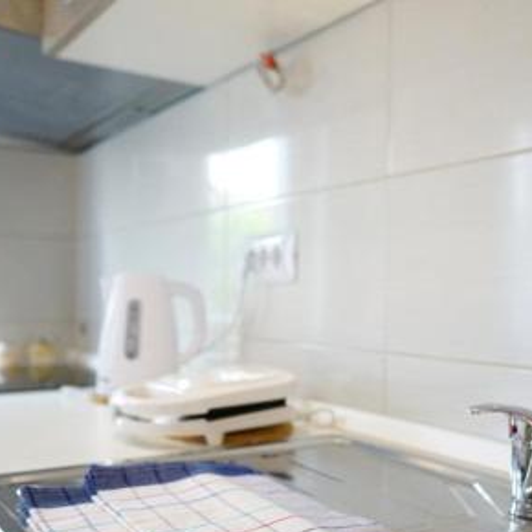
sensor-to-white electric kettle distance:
1.67 meters.
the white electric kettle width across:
0.21 meters.
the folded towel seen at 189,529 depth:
0.92 meters.
